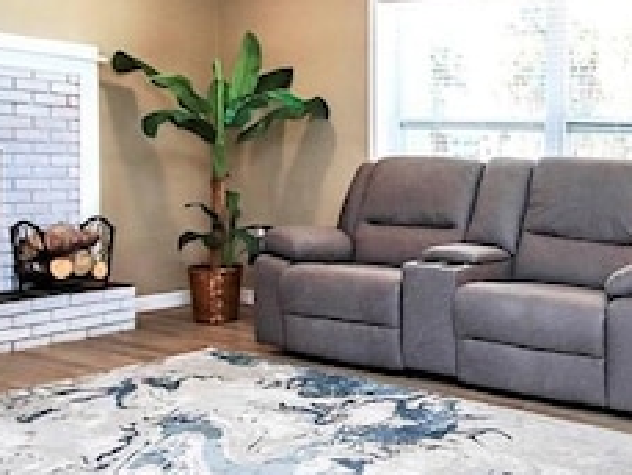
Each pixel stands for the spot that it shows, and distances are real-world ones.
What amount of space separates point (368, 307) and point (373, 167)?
45.6 inches

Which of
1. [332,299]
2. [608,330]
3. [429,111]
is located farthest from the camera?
[429,111]

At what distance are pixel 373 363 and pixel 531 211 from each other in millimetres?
1135

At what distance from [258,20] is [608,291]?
3544mm

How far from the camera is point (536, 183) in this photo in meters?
4.67

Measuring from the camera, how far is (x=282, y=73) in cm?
599

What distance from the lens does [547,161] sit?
4.67 meters

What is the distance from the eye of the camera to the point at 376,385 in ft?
13.9

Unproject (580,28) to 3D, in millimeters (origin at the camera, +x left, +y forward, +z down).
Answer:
(-1486, 4894, -1168)

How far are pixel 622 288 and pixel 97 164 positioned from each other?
3.49 metres

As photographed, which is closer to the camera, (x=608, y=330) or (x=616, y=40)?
(x=608, y=330)

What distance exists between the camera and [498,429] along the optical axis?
3494mm

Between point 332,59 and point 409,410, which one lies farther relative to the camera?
point 332,59

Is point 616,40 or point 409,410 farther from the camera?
point 616,40

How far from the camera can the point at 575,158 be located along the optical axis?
4.63 metres

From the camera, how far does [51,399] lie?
4.11 metres

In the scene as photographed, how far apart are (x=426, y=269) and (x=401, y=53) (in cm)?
190

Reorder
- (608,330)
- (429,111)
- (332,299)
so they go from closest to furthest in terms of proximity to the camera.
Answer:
1. (608,330)
2. (332,299)
3. (429,111)

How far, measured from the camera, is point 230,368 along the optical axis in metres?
4.59

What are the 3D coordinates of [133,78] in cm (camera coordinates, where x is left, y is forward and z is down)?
(114, 614, -103)

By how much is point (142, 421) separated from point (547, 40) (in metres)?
3.00

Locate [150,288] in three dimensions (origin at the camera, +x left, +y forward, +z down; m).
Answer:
(1.06, 6.32, 0.34)

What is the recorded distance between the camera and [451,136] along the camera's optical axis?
18.1ft
